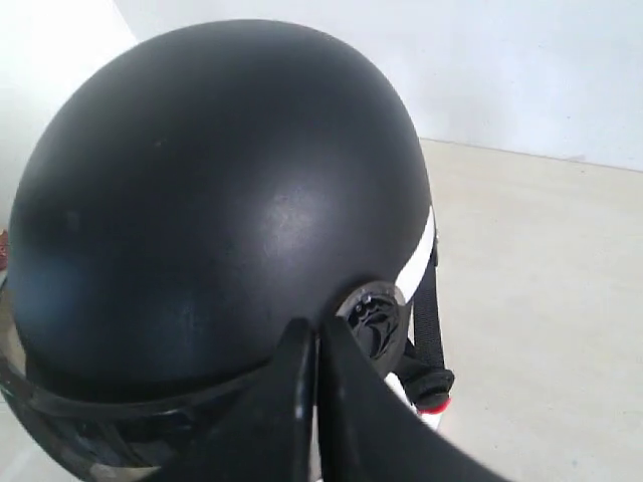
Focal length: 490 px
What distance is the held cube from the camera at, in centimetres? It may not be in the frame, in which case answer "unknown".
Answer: unknown
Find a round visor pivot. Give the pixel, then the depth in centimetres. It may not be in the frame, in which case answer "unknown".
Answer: (374, 321), 21.6 cm
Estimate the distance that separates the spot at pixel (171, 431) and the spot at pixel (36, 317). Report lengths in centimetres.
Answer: 7.5 cm.
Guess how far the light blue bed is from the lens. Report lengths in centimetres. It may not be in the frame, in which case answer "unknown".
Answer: unknown
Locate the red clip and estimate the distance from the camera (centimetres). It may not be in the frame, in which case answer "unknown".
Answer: (438, 409), 32.7 cm
